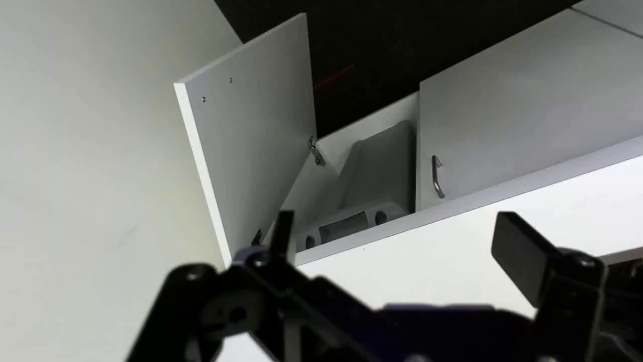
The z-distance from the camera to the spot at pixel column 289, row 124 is 41.9 inches.
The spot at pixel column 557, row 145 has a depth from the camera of 21.7 inches.
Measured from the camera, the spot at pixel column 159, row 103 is 32.1 inches away.
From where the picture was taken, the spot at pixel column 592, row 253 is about 20.4 inches away.
